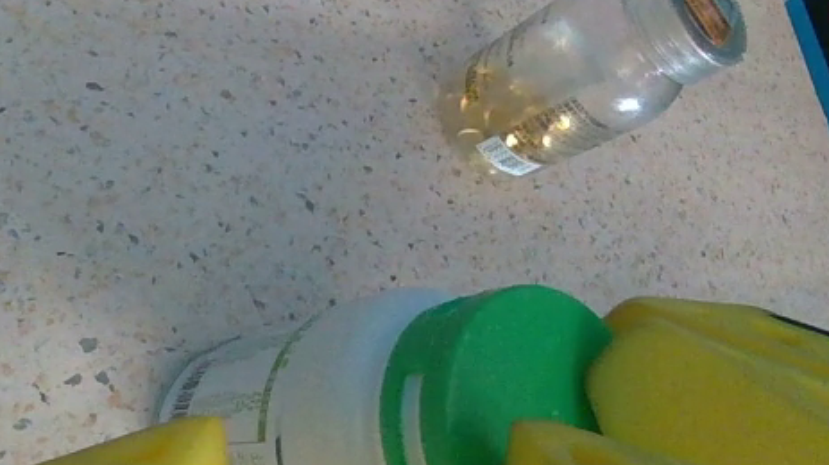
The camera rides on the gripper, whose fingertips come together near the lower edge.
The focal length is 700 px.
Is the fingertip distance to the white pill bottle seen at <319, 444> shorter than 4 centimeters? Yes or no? yes
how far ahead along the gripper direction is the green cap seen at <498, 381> 0.010 meters
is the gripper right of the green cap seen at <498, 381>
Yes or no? no
